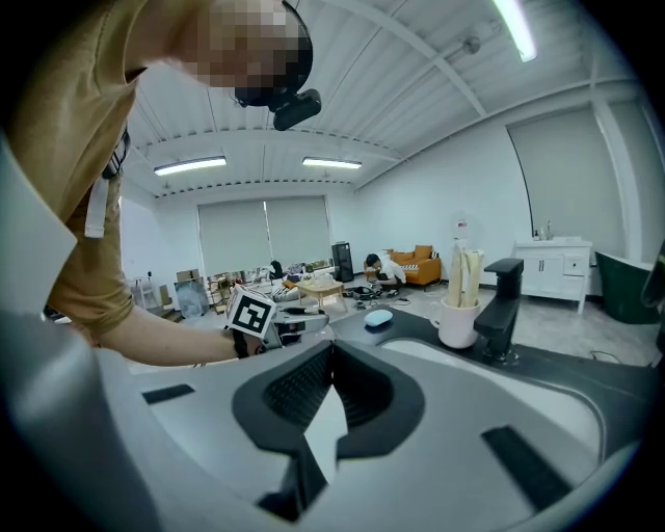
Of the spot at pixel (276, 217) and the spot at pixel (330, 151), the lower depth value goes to the spot at pixel (330, 151).
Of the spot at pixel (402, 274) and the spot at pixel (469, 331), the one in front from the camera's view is the spot at pixel (469, 331).
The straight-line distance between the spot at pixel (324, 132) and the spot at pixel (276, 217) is 8.2 ft.
